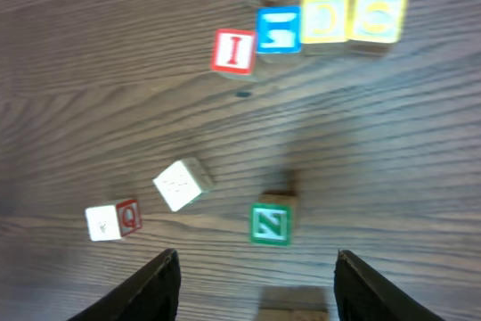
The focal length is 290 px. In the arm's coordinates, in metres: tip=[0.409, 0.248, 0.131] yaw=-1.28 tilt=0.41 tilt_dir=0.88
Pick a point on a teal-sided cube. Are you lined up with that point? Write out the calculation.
Teal-sided cube: at (273, 212)
Going straight down, the gripper lands at: (297, 187)
Error right in the picture ~ -0.013 m
Error up in the picture ~ -0.013 m
Picture right, in the arm's axes = (cos(yaw), sin(yaw)) = (cos(-1.28), sin(-1.28)) = (0.287, -0.958)
Picture up, in the arm's axes = (-sin(yaw), cos(yaw)) = (0.958, 0.287)
Move = error right * picture right + error up * picture up = -0.013 * (0.287, -0.958) + (-0.013) * (0.958, 0.287) = (-0.016, 0.009) m
Target = tip + move = (0.409, 0.248) + (-0.016, 0.009) = (0.393, 0.257) m
Distance to move = sqrt((-0.016)**2 + 0.009**2) = 0.018 m
Lined up (within 0.02 m)? 0.018 < 0.02, so yes
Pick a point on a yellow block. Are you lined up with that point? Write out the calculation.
Yellow block: at (376, 17)
Going straight down, the gripper lands at: (297, 187)
Error right in the picture ~ 0.050 m
Error up in the picture ~ 0.114 m
Picture right, in the arm's axes = (cos(yaw), sin(yaw)) = (cos(-1.28), sin(-1.28)) = (0.287, -0.958)
Picture up, in the arm's axes = (-sin(yaw), cos(yaw)) = (0.958, 0.287)
Move = error right * picture right + error up * picture up = 0.050 * (0.287, -0.958) + 0.114 * (0.958, 0.287) = (0.124, -0.015) m
Target = tip + move = (0.409, 0.248) + (0.124, -0.015) = (0.533, 0.233) m
Distance to move = sqrt(0.124**2 + (-0.015)**2) = 0.125 m
Lined up (within 0.02 m)? 0.125 >= 0.02, so no
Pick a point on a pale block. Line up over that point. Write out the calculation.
Pale block: at (183, 182)
Going straight down, the gripper lands at: (297, 187)
Error right in the picture ~ -0.083 m
Error up in the picture ~ 0.005 m
Picture right, in the arm's axes = (cos(yaw), sin(yaw)) = (cos(-1.28), sin(-1.28)) = (0.287, -0.958)
Picture up, in the arm's axes = (-sin(yaw), cos(yaw)) = (0.958, 0.287)
Move = error right * picture right + error up * picture up = -0.083 * (0.287, -0.958) + 0.005 * (0.958, 0.287) = (-0.019, 0.081) m
Target = tip + move = (0.409, 0.248) + (-0.019, 0.081) = (0.390, 0.329) m
Distance to move = sqrt((-0.019)**2 + 0.081**2) = 0.083 m
Lined up before the move (within 0.02 m)? 0.083 >= 0.02, so no
